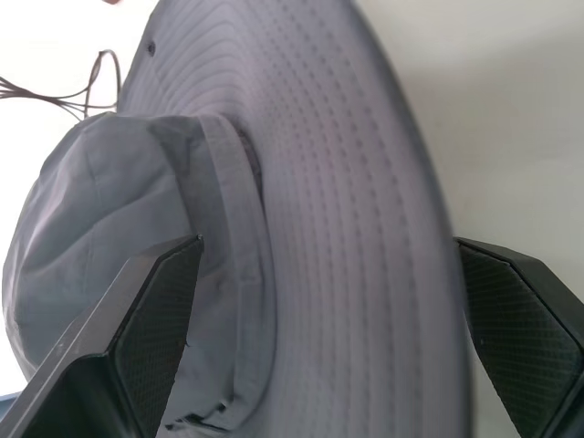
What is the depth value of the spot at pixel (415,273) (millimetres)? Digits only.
65
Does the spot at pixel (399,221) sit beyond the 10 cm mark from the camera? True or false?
False
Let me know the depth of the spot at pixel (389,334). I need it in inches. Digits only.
2.8
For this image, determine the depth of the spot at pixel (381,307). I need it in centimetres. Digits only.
7.3
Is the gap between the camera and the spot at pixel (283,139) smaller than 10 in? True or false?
True
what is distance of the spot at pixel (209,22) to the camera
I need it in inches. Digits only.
5.8
